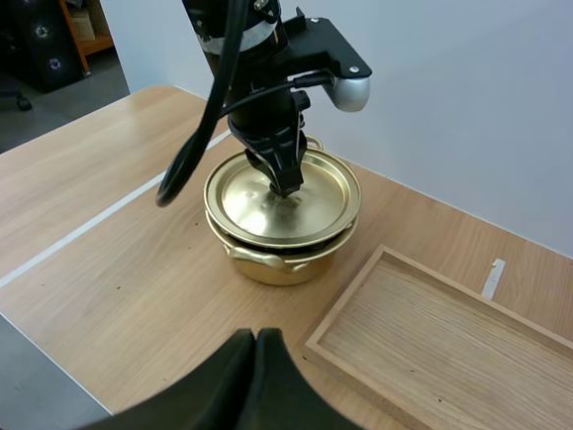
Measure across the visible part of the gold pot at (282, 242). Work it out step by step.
Actual span ≈ 15.9 cm
Edge pixels: (211, 230), (360, 199)
Apparent span = √((360 − 211)² + (230 − 199)²) = 152 px
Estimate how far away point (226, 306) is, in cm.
40.8
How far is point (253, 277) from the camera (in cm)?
42.1
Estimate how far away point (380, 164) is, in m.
0.568
